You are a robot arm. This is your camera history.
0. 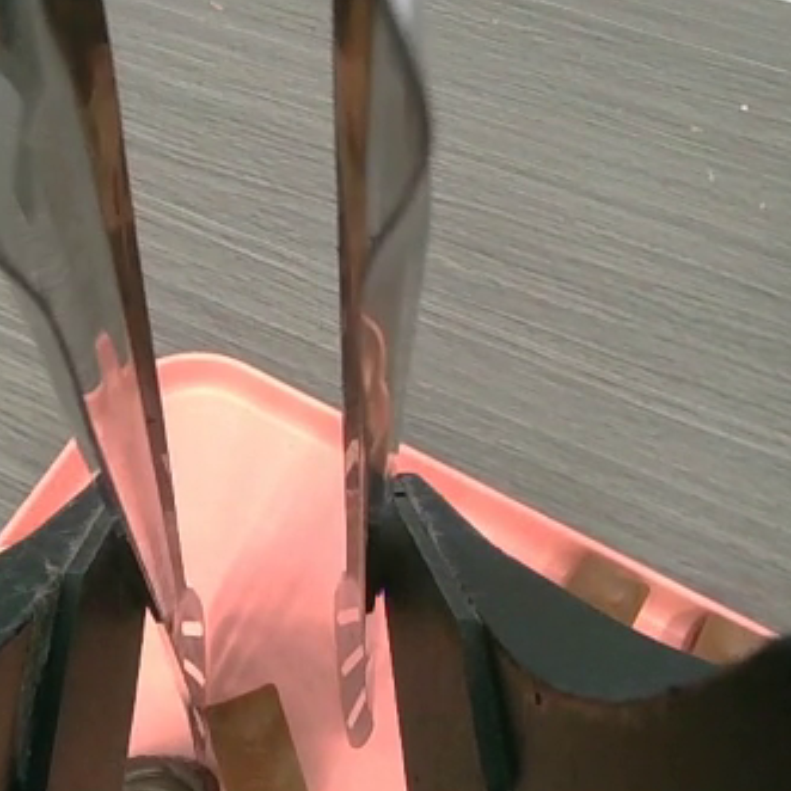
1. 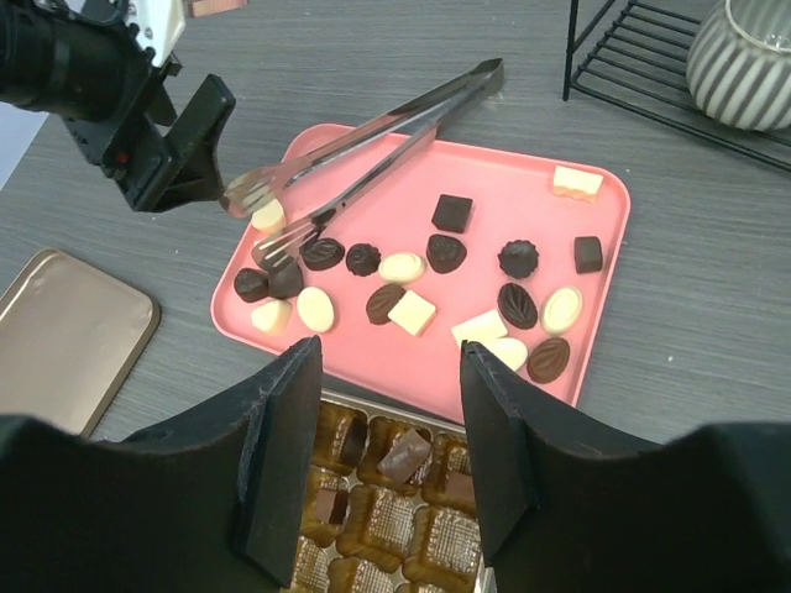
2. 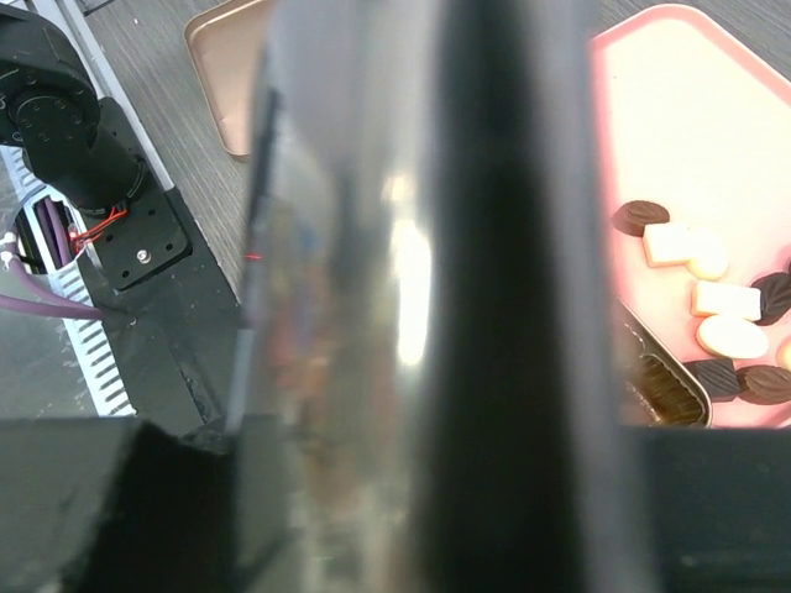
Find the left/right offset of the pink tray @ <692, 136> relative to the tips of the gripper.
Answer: I'd say 22.7 centimeters to the right.
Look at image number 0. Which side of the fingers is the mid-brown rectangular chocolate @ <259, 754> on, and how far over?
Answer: About 0.4 centimeters to the left, I think.
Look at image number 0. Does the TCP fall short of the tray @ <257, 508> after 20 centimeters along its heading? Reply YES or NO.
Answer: NO
